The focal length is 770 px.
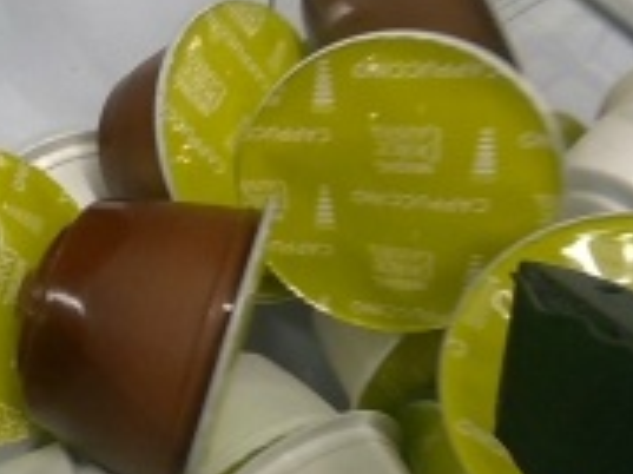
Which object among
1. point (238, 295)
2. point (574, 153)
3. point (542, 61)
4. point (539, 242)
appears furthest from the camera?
point (542, 61)

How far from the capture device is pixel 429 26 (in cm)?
14.8

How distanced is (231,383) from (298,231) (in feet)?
0.10

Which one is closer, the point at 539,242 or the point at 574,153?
the point at 539,242

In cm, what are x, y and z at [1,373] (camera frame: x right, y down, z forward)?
(-5.2, 2.3, 12.0)

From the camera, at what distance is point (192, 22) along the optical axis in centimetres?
13.7

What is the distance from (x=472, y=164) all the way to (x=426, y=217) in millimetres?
11

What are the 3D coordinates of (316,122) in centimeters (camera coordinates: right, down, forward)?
(0.0, -1.9, 13.4)

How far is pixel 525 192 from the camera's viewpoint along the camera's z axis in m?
0.13

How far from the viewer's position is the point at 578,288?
0.294ft

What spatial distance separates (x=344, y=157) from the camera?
13.5 cm

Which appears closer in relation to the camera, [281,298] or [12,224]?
[12,224]

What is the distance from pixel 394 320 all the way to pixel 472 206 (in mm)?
25

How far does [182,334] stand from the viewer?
9.5cm

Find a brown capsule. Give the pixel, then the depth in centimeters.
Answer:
(136, 330), 10.1 centimeters

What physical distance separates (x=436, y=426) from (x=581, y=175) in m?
0.05

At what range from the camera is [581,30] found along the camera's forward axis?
0.851ft

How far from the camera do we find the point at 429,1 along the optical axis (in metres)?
0.15
